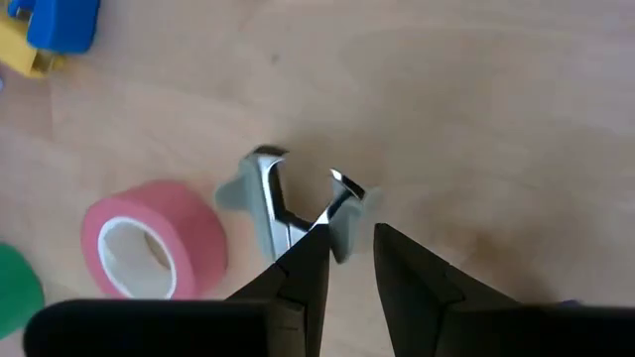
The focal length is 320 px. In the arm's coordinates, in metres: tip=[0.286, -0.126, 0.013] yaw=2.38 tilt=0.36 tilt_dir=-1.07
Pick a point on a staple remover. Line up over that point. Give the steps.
Staple remover: at (265, 205)
Spot straight below the gripper: (359, 223)
Error right in the image ≈ -0.040 m
Error up in the image ≈ 0.004 m
Image right, in the arm's axes = (cos(yaw), sin(yaw)) = (cos(2.38), sin(2.38)) = (-0.724, 0.690)
Image up, in the arm's axes = (-sin(yaw), cos(yaw)) = (-0.690, -0.724)
Move = error right × image right + error up × image up = -0.040 × (-0.724, 0.690) + 0.004 × (-0.690, -0.724) = (0.026, -0.030) m
Goal = tip + move = (0.286, -0.126) + (0.026, -0.030) = (0.312, -0.156) m
Distance to move = √(0.026² + (-0.030)²) = 0.040 m
Lined up already (within 0.02 m)? 0.040 ≥ 0.02, so no
